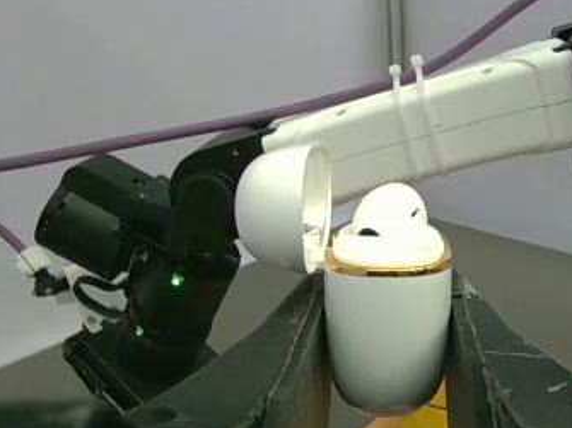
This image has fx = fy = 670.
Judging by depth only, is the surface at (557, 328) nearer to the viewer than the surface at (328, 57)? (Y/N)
Y
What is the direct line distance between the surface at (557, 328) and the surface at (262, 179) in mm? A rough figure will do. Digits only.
632
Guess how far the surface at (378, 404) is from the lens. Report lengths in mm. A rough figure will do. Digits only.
112
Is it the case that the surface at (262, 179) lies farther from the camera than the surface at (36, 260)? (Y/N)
N
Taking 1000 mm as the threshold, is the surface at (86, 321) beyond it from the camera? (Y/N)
N
